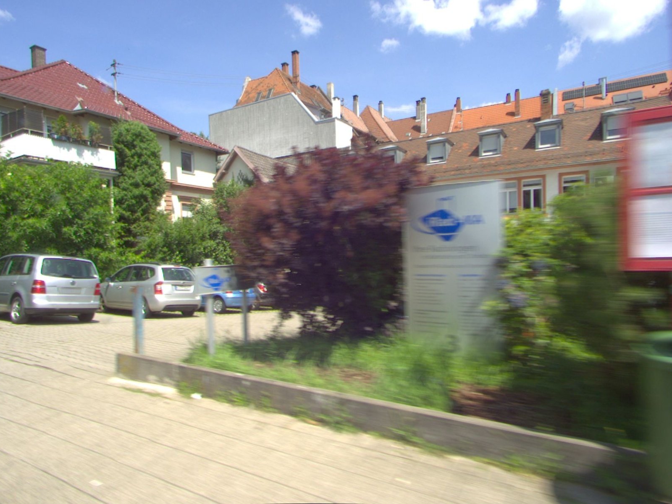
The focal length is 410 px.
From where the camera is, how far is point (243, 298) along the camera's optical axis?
208 inches

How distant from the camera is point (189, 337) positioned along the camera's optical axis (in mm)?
8095

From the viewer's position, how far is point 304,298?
5122 mm

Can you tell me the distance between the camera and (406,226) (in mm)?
4706

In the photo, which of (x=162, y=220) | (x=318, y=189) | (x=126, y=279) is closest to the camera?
(x=318, y=189)

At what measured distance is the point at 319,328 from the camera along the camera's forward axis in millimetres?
6183

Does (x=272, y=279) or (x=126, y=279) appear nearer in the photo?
(x=272, y=279)

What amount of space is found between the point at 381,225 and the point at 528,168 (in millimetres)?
20361

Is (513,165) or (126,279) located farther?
(513,165)

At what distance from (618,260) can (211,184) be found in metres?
25.2

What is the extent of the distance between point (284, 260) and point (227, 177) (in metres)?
21.6

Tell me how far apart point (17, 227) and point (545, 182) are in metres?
23.0

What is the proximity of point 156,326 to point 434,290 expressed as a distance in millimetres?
7395

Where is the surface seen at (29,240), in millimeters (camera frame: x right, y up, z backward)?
(-9625, 339, -12424)

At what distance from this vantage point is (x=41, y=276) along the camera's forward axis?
29.8 ft

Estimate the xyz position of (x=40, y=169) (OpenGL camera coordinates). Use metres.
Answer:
(-9.50, 2.57, -12.76)

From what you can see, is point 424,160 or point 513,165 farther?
point 513,165

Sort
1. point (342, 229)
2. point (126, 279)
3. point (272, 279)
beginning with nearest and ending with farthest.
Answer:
point (342, 229), point (272, 279), point (126, 279)

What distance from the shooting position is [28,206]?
40.4 feet

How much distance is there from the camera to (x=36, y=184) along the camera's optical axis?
41.3ft

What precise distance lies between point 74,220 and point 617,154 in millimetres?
23448

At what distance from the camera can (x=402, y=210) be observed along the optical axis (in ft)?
13.9

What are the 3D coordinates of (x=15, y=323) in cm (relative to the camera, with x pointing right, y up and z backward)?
(-737, -158, -905)
